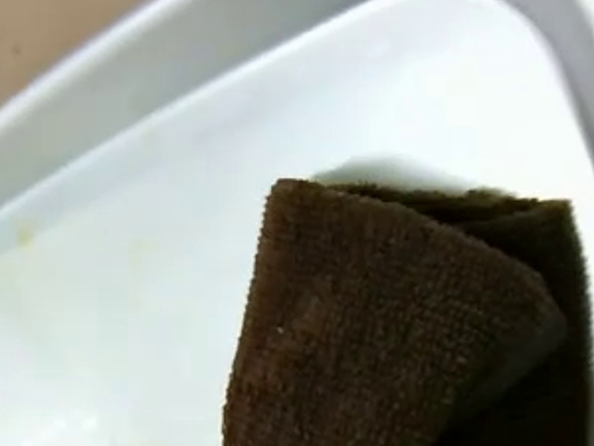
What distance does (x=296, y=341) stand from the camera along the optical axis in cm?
12.4

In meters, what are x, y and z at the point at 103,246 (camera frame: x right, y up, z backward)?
(-0.057, -0.006, -0.208)

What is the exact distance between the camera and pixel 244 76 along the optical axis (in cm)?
18.1

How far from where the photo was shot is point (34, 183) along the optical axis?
0.218 m

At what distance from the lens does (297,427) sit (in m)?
0.118

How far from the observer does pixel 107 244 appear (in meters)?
0.207

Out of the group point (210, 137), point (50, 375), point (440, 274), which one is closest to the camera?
point (440, 274)

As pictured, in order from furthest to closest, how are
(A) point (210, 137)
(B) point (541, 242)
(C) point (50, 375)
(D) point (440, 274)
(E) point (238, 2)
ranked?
(C) point (50, 375), (A) point (210, 137), (E) point (238, 2), (B) point (541, 242), (D) point (440, 274)

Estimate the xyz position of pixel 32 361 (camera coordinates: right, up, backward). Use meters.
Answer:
(-0.088, -0.045, -0.227)

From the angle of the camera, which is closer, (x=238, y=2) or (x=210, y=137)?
(x=238, y=2)

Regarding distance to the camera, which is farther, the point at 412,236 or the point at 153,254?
the point at 153,254

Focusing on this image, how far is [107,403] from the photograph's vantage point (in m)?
0.212

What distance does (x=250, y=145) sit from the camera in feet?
0.596

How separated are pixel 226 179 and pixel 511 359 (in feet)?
0.306

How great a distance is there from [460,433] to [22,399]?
6.46 inches

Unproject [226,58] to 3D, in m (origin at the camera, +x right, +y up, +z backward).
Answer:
(-0.017, 0.042, -0.179)

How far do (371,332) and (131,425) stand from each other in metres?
0.116

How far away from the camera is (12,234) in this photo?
0.743 ft

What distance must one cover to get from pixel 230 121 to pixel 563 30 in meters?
0.086

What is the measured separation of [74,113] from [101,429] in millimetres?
97

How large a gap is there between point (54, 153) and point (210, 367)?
79mm

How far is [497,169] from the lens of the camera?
0.152 metres

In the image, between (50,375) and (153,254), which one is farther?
(50,375)
